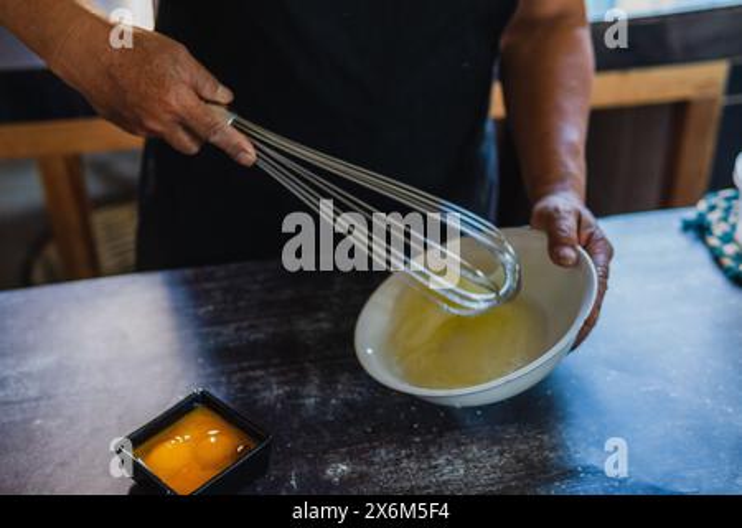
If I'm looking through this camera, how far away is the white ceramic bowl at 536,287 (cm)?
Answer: approximately 89.8 cm
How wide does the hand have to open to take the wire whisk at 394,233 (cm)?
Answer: approximately 6.9 cm
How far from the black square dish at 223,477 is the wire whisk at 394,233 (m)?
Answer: approximately 0.250 m
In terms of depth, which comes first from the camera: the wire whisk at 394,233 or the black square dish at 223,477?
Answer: the black square dish
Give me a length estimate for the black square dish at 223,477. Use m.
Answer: approximately 0.102 m
